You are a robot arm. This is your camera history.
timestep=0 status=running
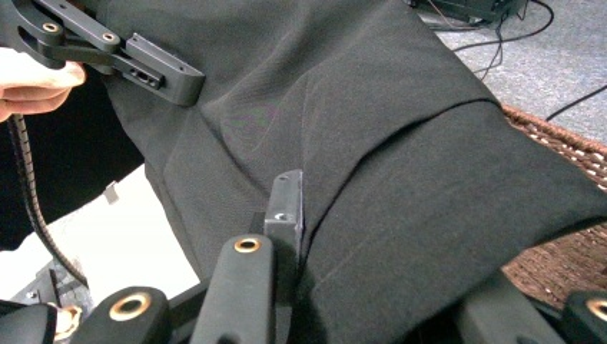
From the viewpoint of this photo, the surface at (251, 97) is fourteen centimetres away.
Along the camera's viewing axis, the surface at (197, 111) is seventeen centimetres out.
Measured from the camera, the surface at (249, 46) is fifteen centimetres away.
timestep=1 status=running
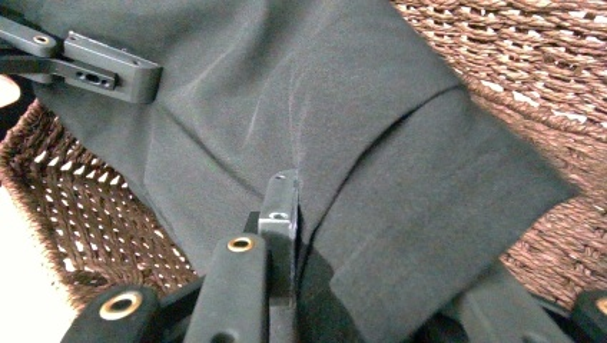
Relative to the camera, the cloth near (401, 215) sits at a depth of six centimetres.
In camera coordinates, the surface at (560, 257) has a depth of eighteen centimetres.
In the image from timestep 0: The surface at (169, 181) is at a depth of seventeen centimetres.
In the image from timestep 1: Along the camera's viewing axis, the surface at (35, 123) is twenty-four centimetres out.
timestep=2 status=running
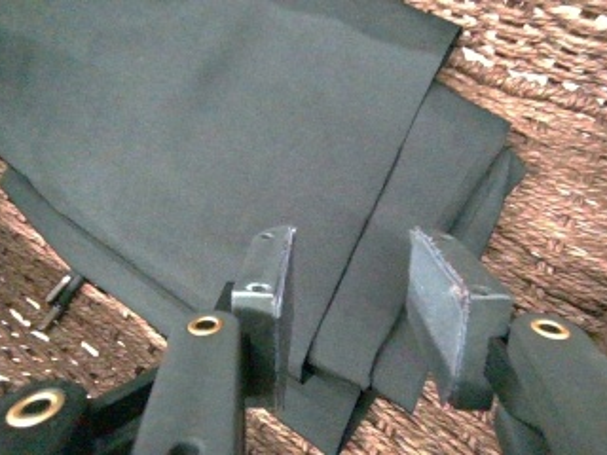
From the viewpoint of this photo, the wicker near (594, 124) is nineteen centimetres away.
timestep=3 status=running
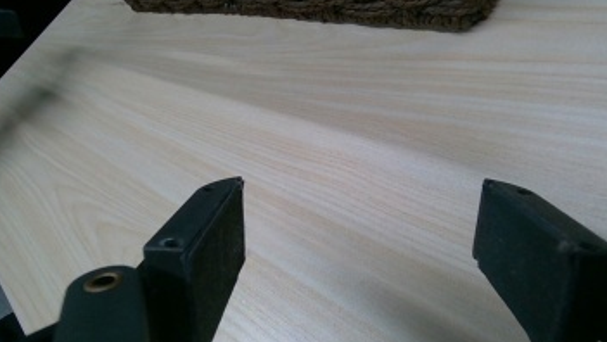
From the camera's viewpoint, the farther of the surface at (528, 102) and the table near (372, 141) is the table near (372, 141).
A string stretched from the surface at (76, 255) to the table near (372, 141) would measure twenty centimetres.
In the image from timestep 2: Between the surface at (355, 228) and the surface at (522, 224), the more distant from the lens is the surface at (522, 224).
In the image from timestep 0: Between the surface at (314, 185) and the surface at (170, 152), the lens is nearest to the surface at (314, 185).
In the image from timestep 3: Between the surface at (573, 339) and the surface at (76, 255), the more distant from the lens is the surface at (76, 255).
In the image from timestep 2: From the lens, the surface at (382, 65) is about eighteen centimetres away.
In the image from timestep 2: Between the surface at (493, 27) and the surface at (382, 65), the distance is six centimetres.
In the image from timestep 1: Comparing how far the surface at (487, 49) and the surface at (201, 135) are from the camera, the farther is the surface at (487, 49).
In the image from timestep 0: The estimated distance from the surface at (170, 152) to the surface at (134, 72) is five centimetres.
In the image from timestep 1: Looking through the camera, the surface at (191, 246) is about fourteen centimetres away.
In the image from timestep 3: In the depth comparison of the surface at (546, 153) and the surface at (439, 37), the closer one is the surface at (546, 153).
